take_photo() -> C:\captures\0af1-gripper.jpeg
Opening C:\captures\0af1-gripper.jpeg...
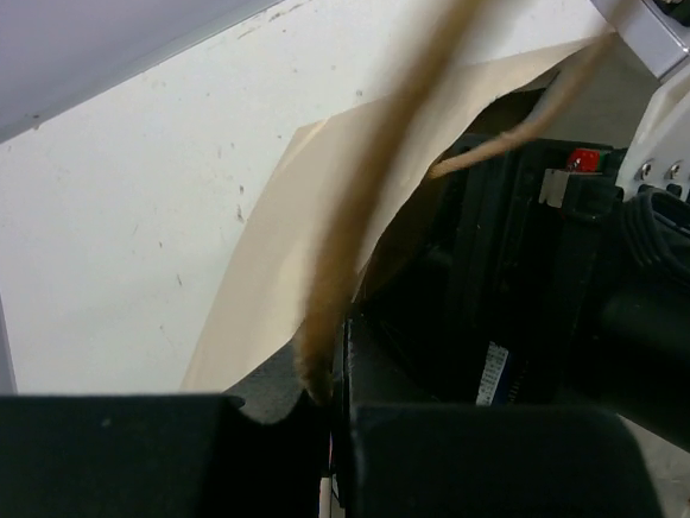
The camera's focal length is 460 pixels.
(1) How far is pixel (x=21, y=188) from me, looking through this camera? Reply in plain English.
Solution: Its depth is about 22.2 inches.
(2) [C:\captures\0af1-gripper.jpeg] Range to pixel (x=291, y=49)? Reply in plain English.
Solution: Close to 20.8 inches.
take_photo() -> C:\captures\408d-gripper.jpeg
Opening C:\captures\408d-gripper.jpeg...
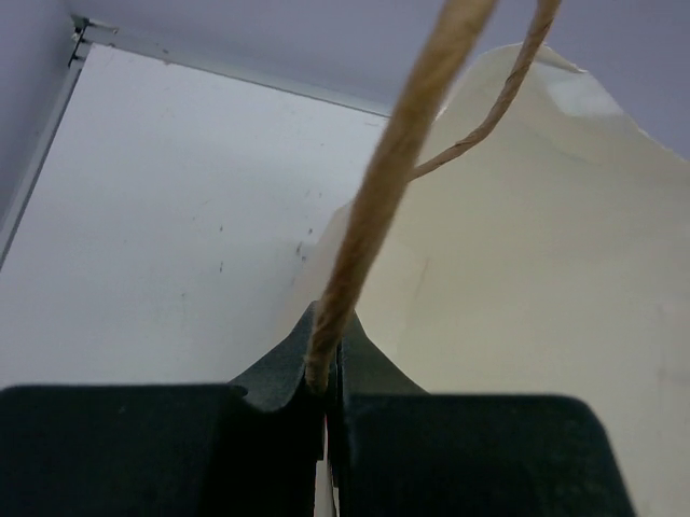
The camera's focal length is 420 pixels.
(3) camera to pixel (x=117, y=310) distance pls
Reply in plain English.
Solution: Pixel (x=117, y=310) sits about 17.2 inches away.
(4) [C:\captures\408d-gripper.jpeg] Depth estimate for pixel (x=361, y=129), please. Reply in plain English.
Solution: It's roughly 23.6 inches from the lens.
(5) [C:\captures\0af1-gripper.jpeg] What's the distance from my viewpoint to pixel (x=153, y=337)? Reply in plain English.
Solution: Its depth is about 19.1 inches.
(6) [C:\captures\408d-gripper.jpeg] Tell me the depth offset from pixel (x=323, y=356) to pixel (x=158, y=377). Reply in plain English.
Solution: 13.1 inches farther.
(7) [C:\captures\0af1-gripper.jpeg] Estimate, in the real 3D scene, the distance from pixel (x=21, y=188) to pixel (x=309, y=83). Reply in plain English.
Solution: roughly 14.6 inches
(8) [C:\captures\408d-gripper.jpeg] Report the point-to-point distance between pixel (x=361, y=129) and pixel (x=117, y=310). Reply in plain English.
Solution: Straight line: 15.3 inches.
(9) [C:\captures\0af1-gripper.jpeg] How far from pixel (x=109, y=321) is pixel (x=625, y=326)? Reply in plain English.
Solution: Roughly 19.8 inches.
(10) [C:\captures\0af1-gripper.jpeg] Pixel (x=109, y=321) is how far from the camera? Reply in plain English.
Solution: About 19.7 inches.
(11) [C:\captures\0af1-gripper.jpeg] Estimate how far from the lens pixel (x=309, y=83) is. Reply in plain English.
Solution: Approximately 20.2 inches.
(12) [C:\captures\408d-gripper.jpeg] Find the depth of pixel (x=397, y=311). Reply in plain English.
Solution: Approximately 11.8 inches.
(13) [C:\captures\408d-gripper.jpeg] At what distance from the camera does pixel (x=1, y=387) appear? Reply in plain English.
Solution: 15.3 inches, roughly.
